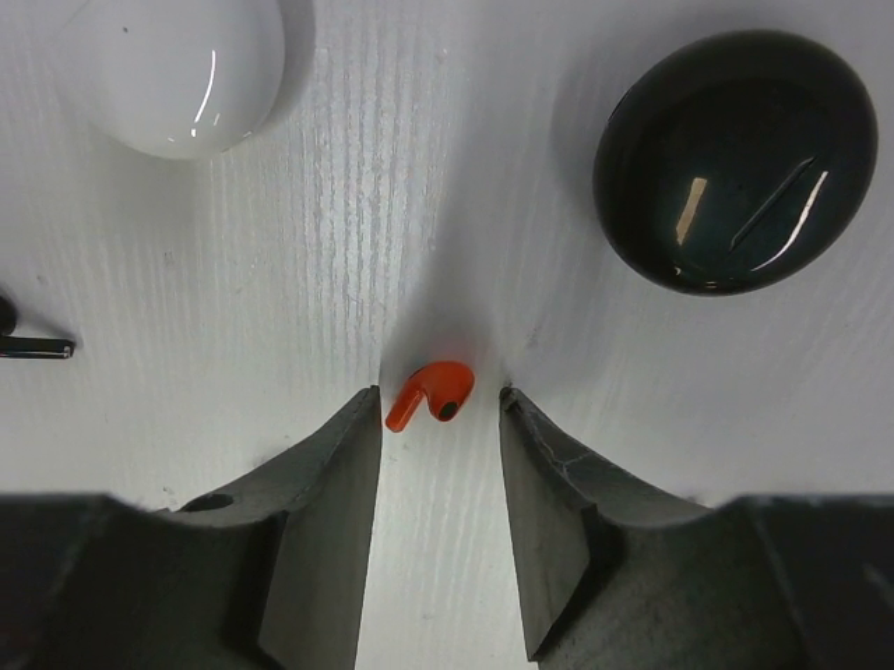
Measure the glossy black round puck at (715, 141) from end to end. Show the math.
Physical size ≈ 4.7 cm
Endpoints: (647, 73), (823, 250)
Apparent size = √((823 − 647)² + (250 − 73)²) = 250 px
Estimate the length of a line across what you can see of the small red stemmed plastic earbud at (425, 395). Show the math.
Physical size ≈ 1.6 cm
Endpoints: (405, 382), (454, 415)
Apparent size = √((454 − 405)² + (415 − 382)²) = 59 px
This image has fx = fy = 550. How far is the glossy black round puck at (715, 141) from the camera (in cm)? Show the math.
Depth = focal length × physical size ÷ apparent size = 550 × 4.7 ÷ 250 = 10.3 cm
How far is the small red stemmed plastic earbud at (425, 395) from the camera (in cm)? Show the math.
Depth = focal length × physical size ÷ apparent size = 550 × 1.6 ÷ 59 = 14.9 cm
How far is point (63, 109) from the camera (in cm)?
13.0
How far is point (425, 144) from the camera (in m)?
0.12
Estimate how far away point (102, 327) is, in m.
0.16
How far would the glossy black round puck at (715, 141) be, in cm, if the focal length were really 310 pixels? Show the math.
Depth = focal length × physical size ÷ apparent size = 310 × 4.7 ÷ 250 = 5.8 cm
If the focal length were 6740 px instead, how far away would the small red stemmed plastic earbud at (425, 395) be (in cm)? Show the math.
Depth = focal length × physical size ÷ apparent size = 6740 × 1.6 ÷ 59 = 182.8 cm
